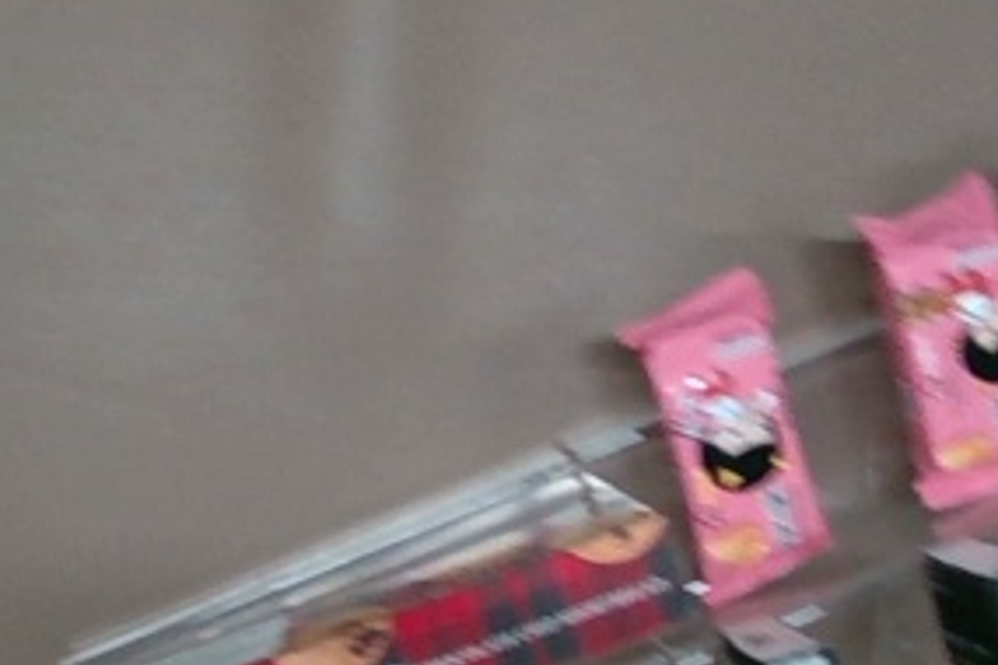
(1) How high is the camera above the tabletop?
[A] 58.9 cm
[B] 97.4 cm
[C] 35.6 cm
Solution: A
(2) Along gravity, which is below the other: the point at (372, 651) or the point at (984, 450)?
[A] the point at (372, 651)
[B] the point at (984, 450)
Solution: B
